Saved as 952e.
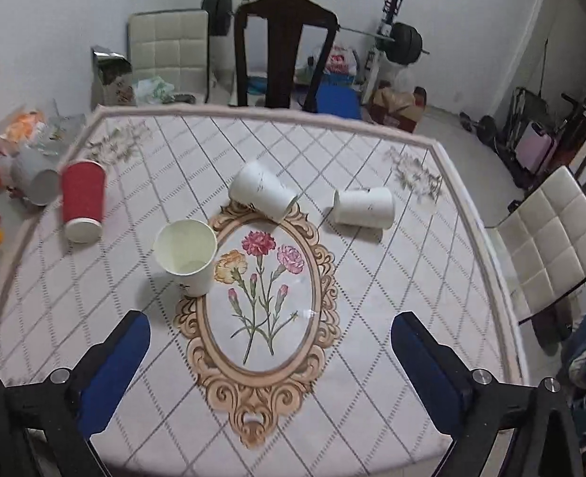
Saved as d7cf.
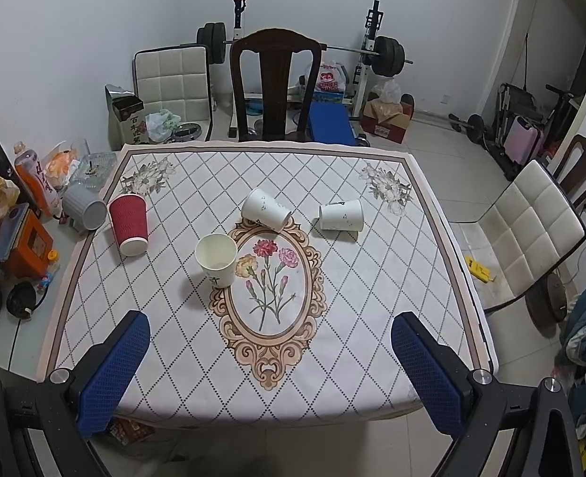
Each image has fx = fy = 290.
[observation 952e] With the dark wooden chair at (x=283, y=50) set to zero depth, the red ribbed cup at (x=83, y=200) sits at -67.8 centimetres.
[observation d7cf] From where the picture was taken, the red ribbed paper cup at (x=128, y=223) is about 51.6 centimetres away.
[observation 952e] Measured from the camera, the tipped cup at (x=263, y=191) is 41.7 centimetres away.
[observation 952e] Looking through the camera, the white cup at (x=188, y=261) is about 32.4 centimetres away.
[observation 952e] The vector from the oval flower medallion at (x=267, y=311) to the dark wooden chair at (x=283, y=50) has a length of 108.6 centimetres.
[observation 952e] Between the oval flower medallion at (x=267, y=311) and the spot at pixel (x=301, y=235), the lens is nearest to the oval flower medallion at (x=267, y=311).
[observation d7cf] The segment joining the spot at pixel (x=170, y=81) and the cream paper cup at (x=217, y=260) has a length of 124.8 centimetres.
